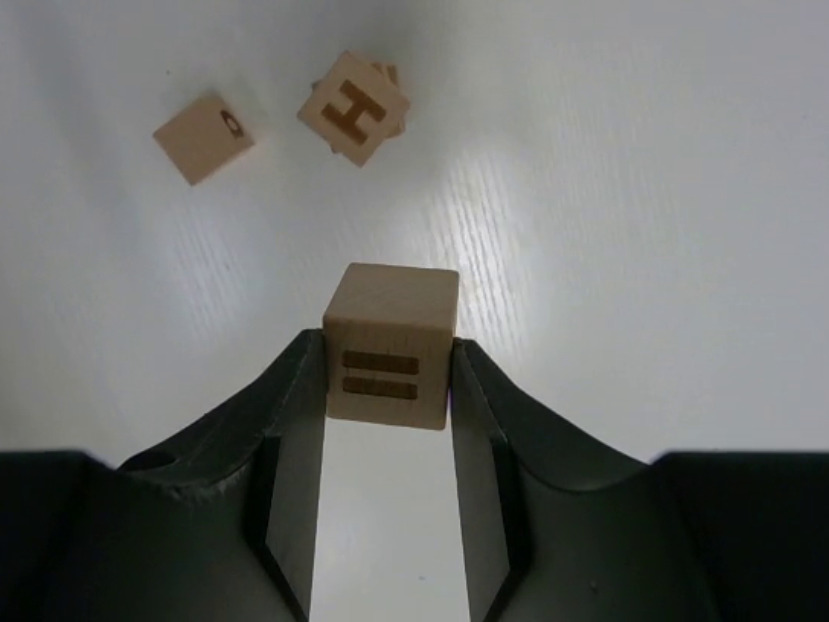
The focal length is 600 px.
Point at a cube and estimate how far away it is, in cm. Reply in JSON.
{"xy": [357, 107], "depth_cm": 21.1}
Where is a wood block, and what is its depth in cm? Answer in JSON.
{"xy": [390, 316], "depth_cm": 13.8}
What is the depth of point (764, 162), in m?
0.30
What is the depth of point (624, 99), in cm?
29.4
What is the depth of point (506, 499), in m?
0.07
